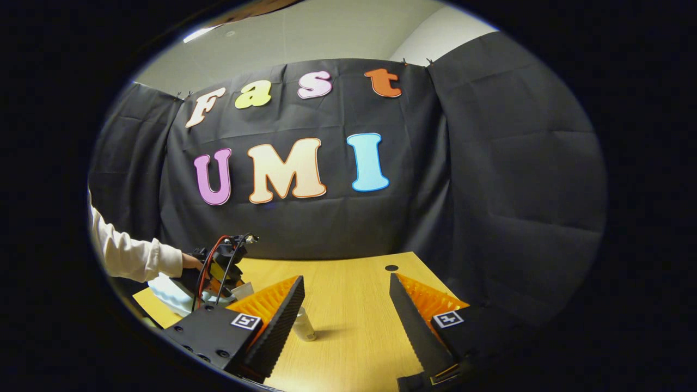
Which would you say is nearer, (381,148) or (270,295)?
(270,295)

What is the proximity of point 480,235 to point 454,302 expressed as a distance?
795mm

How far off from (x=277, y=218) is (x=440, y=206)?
0.814m

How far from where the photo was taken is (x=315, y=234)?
2.632 feet

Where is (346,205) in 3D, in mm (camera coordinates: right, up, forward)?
(-13, -23, 791)

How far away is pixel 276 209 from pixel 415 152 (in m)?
0.743

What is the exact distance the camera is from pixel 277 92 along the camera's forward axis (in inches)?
31.94

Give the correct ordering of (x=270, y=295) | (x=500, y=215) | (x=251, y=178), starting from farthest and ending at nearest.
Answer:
(x=251, y=178)
(x=500, y=215)
(x=270, y=295)

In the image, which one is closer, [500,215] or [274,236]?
[500,215]

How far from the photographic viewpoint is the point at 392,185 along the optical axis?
796 mm

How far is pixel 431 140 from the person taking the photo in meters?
0.817

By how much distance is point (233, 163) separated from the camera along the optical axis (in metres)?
0.743

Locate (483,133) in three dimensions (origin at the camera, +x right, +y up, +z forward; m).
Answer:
(0.617, 0.353, 0.577)

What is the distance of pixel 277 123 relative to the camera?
791 millimetres

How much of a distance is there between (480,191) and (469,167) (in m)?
0.146

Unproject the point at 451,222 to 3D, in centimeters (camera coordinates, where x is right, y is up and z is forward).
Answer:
(55.0, -13.4, 82.9)

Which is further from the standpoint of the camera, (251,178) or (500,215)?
(251,178)

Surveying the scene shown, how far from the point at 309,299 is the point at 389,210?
550mm

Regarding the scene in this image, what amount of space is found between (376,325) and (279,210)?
26.29 inches

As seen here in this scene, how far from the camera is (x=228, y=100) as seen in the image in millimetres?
782

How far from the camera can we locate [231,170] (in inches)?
29.20

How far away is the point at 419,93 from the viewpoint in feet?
2.651

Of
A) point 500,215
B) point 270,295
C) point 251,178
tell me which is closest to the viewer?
point 270,295
